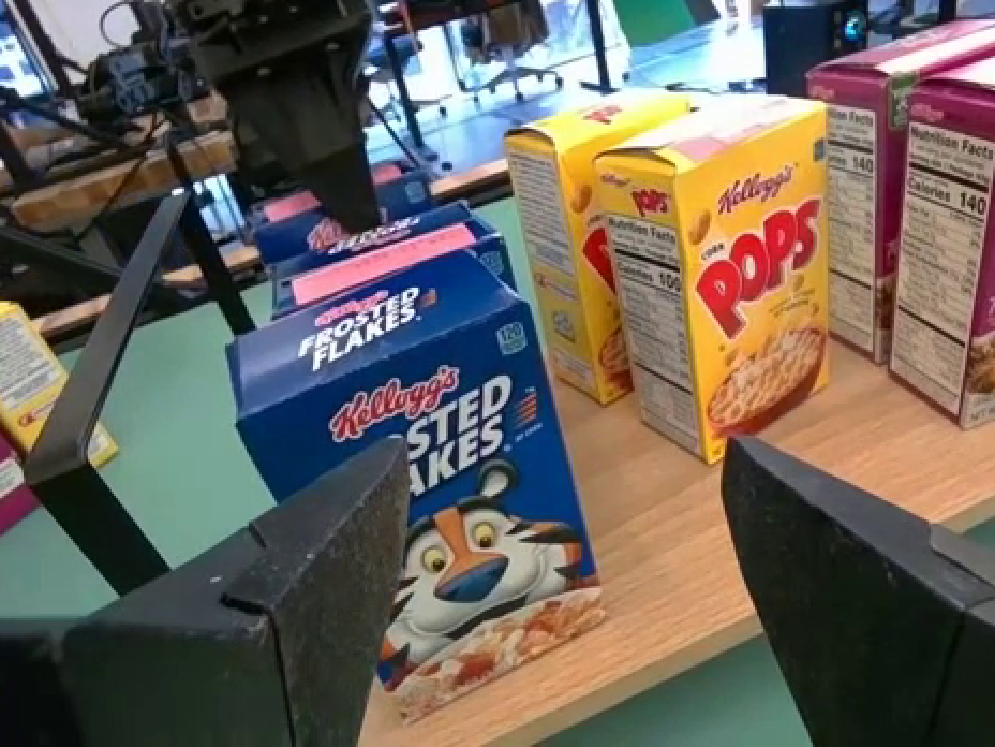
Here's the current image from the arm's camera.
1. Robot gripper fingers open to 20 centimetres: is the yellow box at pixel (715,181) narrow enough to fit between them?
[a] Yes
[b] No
a
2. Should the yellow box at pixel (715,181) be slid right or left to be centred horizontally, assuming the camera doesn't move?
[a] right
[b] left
b
